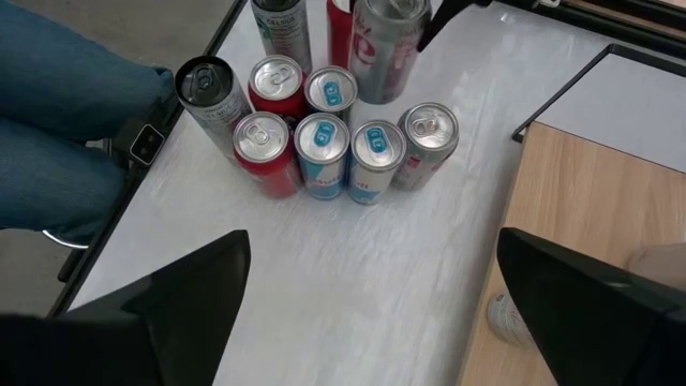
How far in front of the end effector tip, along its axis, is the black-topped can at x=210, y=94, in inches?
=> 9.0 in
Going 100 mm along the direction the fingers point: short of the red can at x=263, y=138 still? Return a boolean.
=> true
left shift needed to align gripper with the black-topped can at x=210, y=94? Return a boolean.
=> true
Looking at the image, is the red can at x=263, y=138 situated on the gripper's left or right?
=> left
